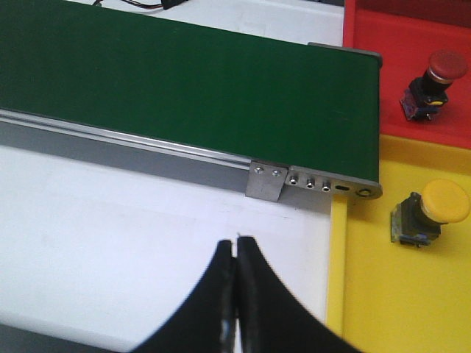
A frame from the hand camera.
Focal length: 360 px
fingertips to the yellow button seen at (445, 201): 0.244 m.
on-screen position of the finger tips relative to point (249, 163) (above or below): Below.
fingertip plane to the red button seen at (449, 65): 0.283 m.
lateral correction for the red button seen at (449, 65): Right: 0.212 m.
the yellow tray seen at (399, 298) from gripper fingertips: 0.270 m.
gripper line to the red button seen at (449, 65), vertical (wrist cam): Up: 0.038 m.
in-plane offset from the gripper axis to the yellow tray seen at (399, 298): Right: 0.145 m, then down: 0.153 m.
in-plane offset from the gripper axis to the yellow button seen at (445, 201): Right: 0.166 m, then down: 0.058 m.
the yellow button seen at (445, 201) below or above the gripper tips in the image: Above.
